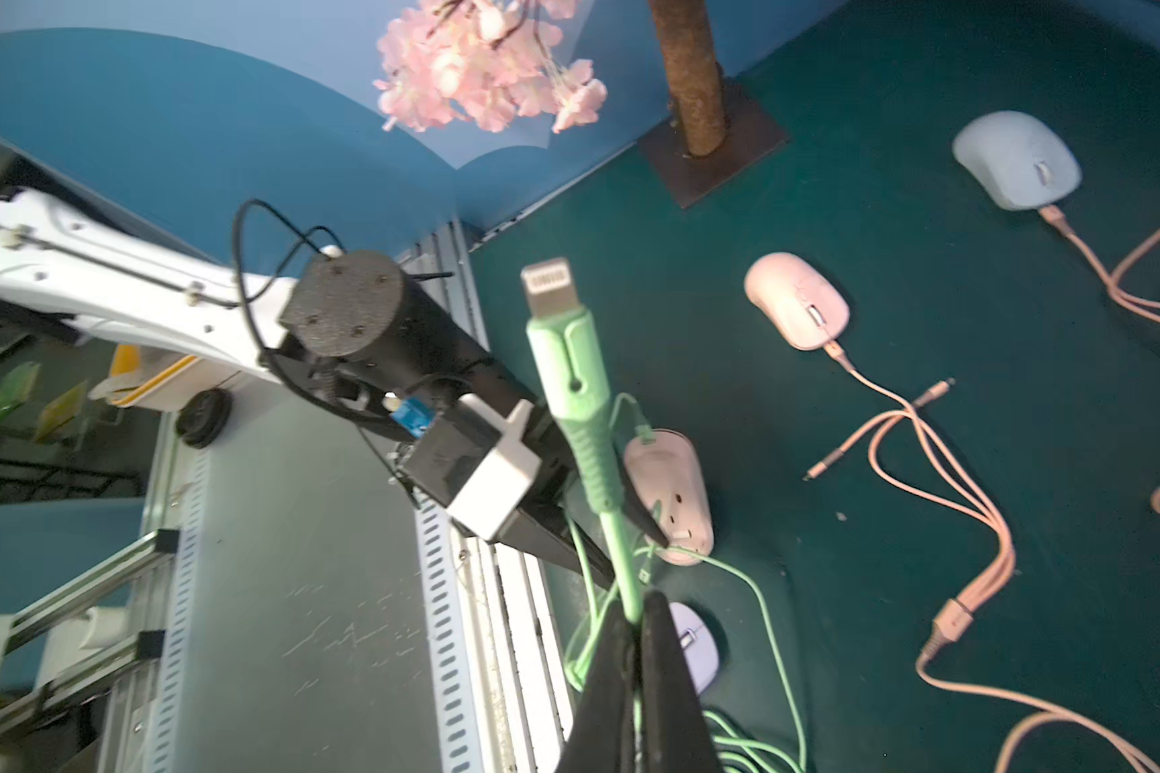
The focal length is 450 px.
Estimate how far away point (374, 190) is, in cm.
61.5
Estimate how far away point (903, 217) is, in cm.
44.6
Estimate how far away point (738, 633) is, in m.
0.359
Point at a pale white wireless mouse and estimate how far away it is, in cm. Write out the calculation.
Position in the image: (1010, 151)
Opposite edges: (979, 117), (1055, 201)
Span in the image = √((1055 - 979)² + (201 - 117)²) = 113 px
Physical span ≈ 10.2 cm
Distance from the camera = focal length × physical span / span in the image = 450 × 10.2 / 113 = 40.6 cm
